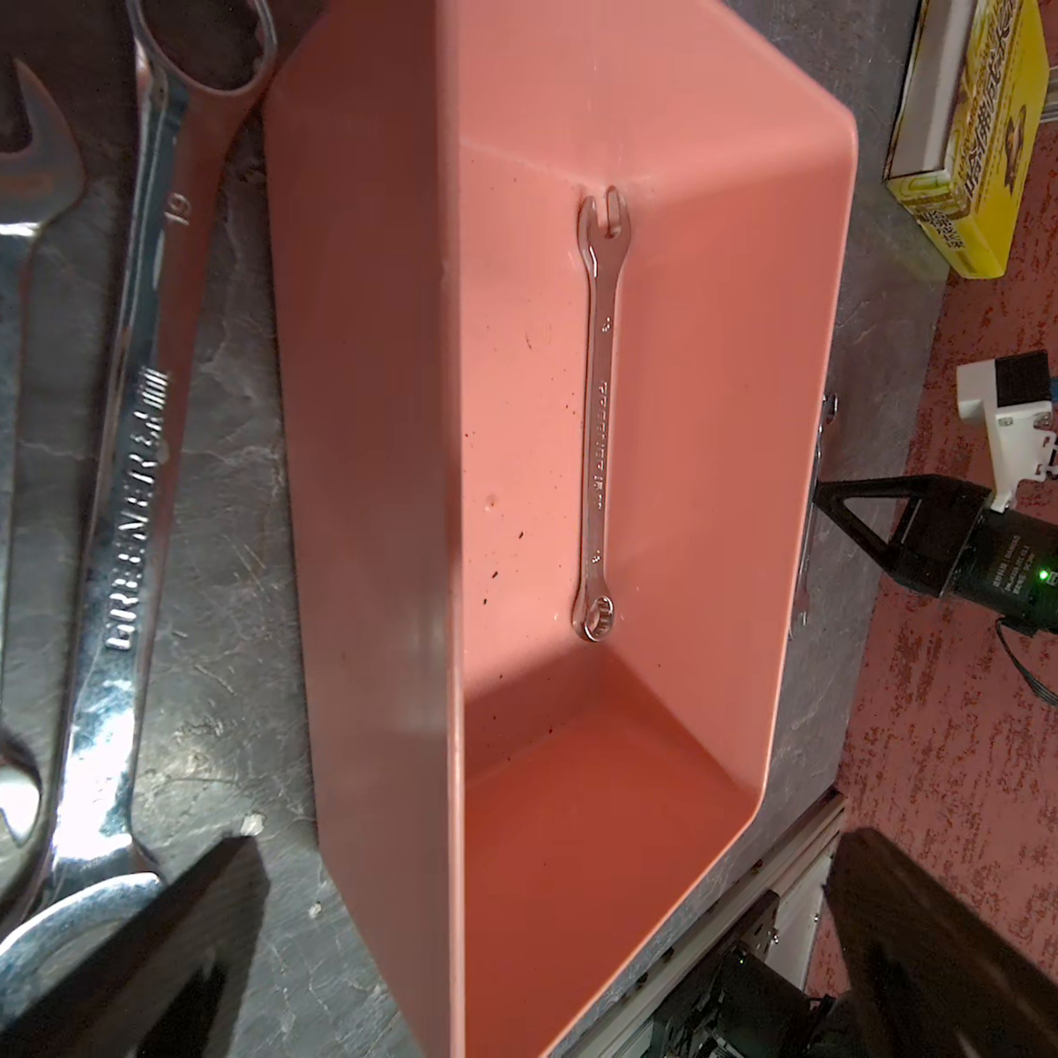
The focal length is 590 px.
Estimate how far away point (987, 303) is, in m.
0.636
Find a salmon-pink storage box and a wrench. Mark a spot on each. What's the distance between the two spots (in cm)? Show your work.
Salmon-pink storage box: at (540, 773), depth ~ 25.1 cm
Wrench: at (93, 879), depth ~ 14.4 cm
Gap across the image ~ 10.9 cm
Depth gap = 25.1 - 14.4 = 10.7 cm
Total distance = sqrt(gap across the image**2 + depth gap**2) = sqrt(10.9**2 + 10.7**2) = 15.3 cm
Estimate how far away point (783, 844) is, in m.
0.606
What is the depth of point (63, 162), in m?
0.115
